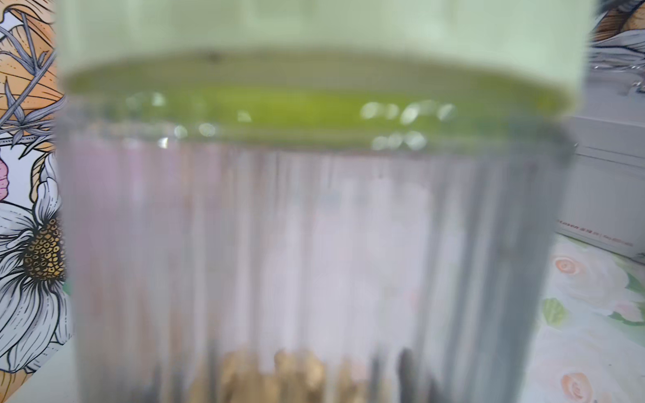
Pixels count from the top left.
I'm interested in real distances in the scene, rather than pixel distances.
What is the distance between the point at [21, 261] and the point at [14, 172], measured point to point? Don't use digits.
twelve centimetres
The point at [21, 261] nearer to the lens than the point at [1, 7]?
no
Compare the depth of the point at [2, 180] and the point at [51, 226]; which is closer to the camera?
the point at [2, 180]
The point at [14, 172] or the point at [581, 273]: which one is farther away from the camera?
the point at [581, 273]
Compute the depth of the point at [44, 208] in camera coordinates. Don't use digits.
thirty-six centimetres
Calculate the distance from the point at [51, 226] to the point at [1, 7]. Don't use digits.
twenty-six centimetres
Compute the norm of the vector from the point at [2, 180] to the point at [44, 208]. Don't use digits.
six centimetres
